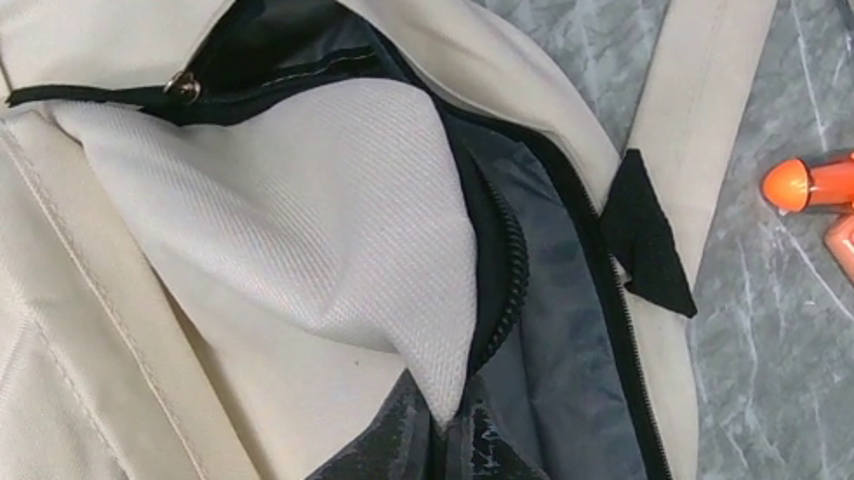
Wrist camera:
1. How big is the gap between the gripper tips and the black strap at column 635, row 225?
approximately 0.165 m
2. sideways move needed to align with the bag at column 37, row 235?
left by 0.133 m
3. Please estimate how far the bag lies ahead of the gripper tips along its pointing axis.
approximately 0.080 m
